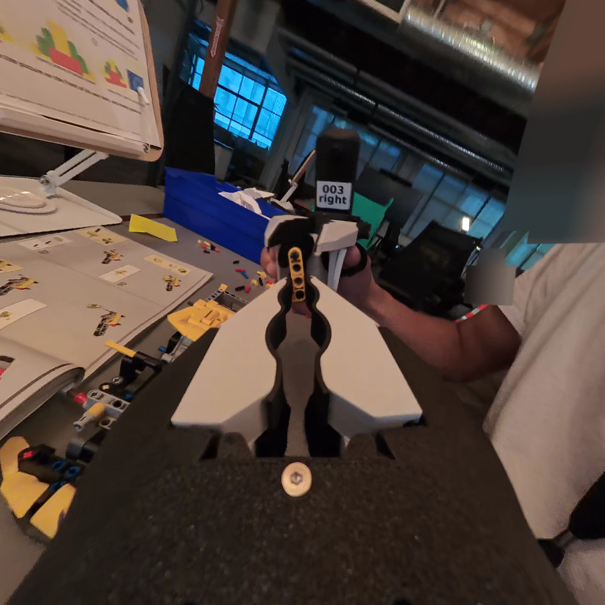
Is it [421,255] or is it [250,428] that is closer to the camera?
[250,428]

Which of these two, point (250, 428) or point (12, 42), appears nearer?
point (250, 428)

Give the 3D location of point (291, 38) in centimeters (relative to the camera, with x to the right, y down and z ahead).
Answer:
(-20.3, -480.2, 461.3)

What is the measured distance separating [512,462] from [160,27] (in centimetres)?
635.0

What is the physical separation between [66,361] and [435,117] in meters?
6.110

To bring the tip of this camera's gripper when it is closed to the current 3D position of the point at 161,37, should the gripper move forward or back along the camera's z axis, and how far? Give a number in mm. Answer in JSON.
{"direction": "forward", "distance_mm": 3941}

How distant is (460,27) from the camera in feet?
8.520

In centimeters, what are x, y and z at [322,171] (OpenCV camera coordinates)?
(2.2, -14.2, 27.7)

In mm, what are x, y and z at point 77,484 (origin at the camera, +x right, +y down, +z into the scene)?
(-112, 90, 126)

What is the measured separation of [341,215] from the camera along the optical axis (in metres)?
0.261

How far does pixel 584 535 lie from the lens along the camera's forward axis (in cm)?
19.8

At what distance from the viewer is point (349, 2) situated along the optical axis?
8.828 feet

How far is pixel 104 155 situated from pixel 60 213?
0.111 metres

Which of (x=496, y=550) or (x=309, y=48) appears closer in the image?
(x=496, y=550)

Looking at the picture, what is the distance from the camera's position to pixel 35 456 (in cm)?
13.4

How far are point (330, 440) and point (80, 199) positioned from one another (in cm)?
57.3

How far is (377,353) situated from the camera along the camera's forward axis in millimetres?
84

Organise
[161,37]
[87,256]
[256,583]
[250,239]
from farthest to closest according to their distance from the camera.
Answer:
[161,37] > [250,239] > [87,256] > [256,583]

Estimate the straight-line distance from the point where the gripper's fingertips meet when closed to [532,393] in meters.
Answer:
0.297

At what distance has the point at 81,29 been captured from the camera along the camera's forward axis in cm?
30.7

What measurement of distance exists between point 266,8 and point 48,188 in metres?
6.223

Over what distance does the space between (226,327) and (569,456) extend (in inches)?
12.94

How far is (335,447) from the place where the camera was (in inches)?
9.20

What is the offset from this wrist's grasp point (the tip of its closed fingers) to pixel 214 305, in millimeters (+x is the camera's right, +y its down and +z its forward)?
(-85, 17, 93)

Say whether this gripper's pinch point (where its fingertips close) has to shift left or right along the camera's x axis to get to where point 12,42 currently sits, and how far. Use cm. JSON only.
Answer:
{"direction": "left", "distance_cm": 28.3}

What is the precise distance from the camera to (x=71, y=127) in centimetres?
29.0

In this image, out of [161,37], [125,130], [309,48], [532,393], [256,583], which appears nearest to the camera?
[256,583]
